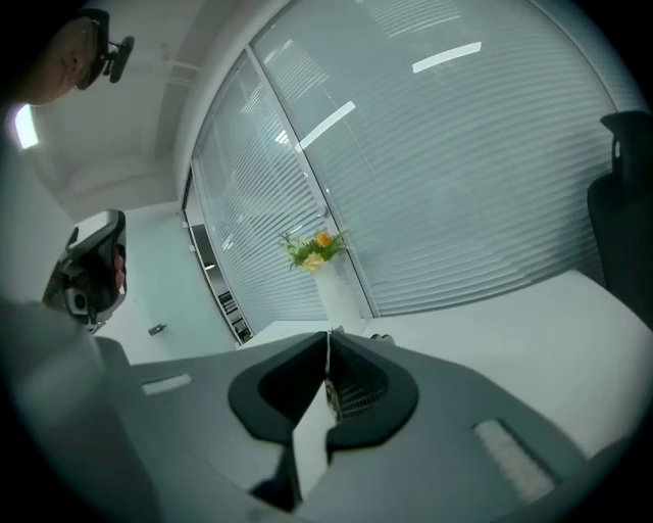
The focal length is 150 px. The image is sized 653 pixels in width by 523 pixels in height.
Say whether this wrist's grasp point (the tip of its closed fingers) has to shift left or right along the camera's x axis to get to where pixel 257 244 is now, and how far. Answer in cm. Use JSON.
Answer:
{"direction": "left", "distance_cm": 35.8}

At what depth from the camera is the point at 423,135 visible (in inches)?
11.08

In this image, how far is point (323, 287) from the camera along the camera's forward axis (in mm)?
429

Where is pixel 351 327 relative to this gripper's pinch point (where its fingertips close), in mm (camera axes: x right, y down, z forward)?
(79, 154, 325)

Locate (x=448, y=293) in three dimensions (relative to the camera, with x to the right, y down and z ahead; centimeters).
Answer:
(33.5, 10.0, 35.7)

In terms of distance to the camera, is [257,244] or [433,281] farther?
[257,244]

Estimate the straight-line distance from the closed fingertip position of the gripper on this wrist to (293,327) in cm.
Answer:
66.3

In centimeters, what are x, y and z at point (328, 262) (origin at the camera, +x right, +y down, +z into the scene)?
(0.2, 1.2, 43.2)

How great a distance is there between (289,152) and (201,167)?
3.759ft

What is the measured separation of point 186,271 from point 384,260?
229.9 centimetres

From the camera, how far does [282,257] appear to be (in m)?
0.680

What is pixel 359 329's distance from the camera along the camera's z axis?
44.2 cm

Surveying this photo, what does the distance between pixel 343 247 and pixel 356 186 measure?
7.28 inches

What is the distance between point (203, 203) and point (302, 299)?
4.117ft

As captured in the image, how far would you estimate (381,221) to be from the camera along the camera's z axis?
41.2 centimetres

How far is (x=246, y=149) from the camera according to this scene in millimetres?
635

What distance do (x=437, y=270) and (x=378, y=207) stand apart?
0.771 feet

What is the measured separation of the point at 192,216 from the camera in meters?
1.679

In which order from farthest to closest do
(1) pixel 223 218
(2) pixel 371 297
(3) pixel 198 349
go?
(3) pixel 198 349 > (1) pixel 223 218 > (2) pixel 371 297

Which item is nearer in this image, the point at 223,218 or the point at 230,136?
the point at 230,136

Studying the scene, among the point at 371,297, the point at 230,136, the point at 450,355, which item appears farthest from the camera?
the point at 230,136

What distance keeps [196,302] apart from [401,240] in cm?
229.2

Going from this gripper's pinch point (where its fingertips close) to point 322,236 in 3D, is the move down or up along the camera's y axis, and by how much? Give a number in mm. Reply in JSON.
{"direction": "up", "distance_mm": 108}

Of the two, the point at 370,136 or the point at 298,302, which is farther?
the point at 298,302

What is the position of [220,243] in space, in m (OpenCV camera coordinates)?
(-0.817, -0.108, 1.045)

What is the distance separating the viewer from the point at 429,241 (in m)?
0.358

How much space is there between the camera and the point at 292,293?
0.703m
